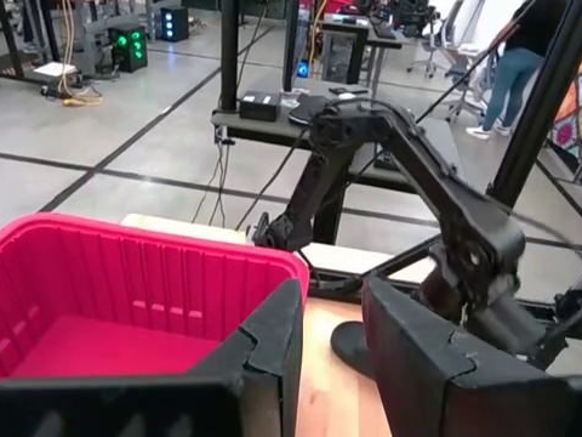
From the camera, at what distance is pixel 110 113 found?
3.738 m

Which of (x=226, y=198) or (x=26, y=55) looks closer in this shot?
(x=226, y=198)

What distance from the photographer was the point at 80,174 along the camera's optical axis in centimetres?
277.2

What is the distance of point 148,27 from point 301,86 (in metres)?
5.405

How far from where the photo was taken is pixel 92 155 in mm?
3008

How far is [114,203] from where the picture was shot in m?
2.537

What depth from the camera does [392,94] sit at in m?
4.737

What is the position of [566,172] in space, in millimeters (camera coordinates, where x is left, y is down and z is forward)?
(-3008, -495, 4204)

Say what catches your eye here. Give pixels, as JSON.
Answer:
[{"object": "person", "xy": [518, 61]}]

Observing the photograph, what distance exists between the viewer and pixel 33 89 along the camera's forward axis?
402.9 cm

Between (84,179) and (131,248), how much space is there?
2.464m

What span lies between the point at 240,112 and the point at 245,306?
767 millimetres

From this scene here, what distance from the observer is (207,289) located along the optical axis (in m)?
0.627

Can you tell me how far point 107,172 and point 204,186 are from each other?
0.705 m

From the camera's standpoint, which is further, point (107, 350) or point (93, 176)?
point (93, 176)

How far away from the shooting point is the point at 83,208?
96.48 inches

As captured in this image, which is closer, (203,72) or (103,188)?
(103,188)

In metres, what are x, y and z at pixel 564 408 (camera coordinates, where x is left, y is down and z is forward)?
(-0.026, 0.018, 0.037)
